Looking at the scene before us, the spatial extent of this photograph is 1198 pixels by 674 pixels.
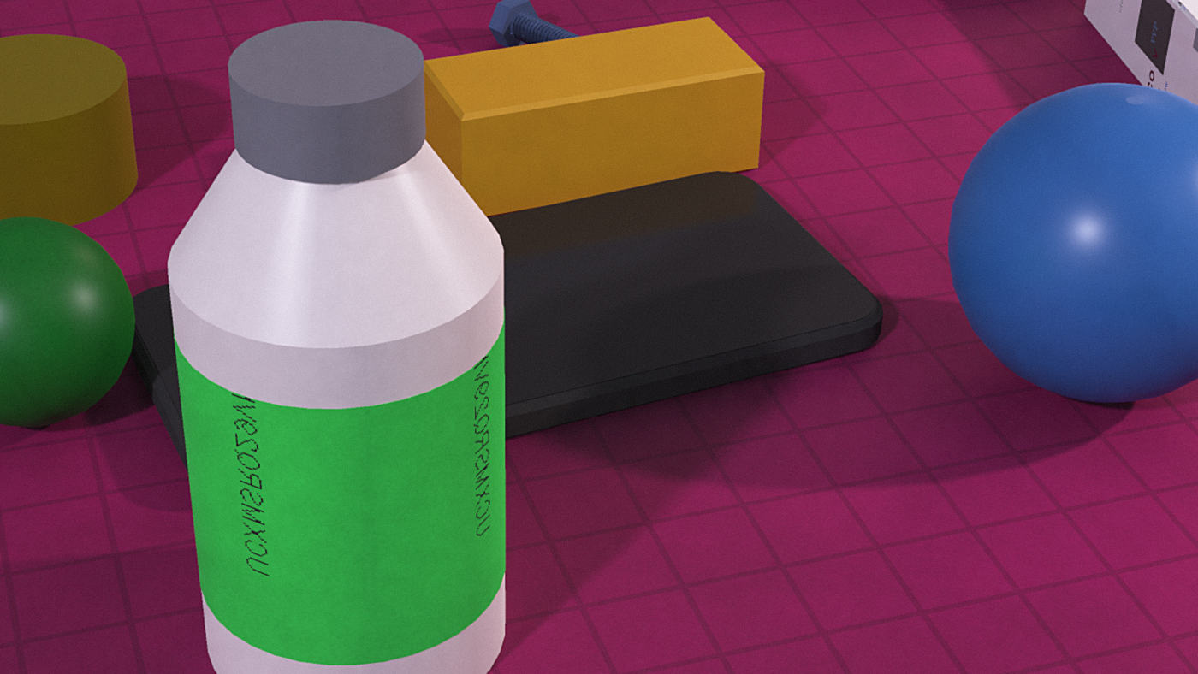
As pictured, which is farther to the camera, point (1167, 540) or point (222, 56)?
point (222, 56)

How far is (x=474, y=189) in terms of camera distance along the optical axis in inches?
20.19

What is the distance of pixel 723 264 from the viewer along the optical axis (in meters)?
0.488

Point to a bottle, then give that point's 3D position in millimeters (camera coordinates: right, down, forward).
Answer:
(341,373), at (-40, 6, 331)

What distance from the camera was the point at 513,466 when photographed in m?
0.436

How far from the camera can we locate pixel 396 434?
13.39 inches

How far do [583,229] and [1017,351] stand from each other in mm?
112

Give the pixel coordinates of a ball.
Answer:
[1085,243]

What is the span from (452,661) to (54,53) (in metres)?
0.225

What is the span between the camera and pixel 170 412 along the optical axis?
0.437 m

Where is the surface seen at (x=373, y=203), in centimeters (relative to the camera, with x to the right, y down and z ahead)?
(-3.5, -2.0, 33.0)

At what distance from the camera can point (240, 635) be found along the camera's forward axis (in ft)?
1.208

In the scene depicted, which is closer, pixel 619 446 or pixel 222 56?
pixel 619 446

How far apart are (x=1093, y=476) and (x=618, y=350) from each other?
102 mm

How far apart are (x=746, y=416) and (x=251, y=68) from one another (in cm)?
16.0

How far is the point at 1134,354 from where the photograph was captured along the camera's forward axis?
16.76 inches

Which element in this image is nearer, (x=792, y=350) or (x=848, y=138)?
(x=792, y=350)

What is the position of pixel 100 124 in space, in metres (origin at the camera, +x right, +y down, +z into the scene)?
(-0.117, -0.050, 0.506)

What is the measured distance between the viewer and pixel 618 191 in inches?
20.29
